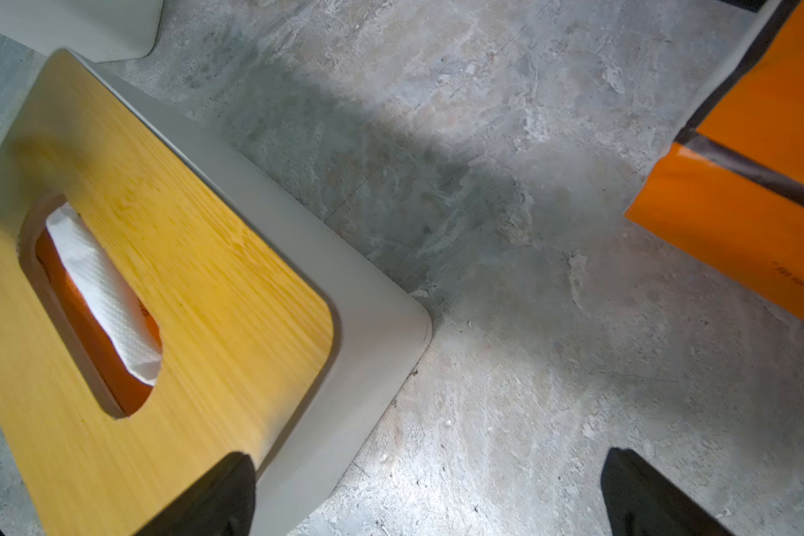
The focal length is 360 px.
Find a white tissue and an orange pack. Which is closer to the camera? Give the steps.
White tissue: at (114, 304), depth ≈ 14.0 cm
Orange pack: at (789, 188), depth ≈ 8.7 cm
Comparison: 8.7 < 14.0
Closer to the camera: orange pack
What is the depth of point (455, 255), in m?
0.187
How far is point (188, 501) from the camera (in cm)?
7.7
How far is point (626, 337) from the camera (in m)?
0.159
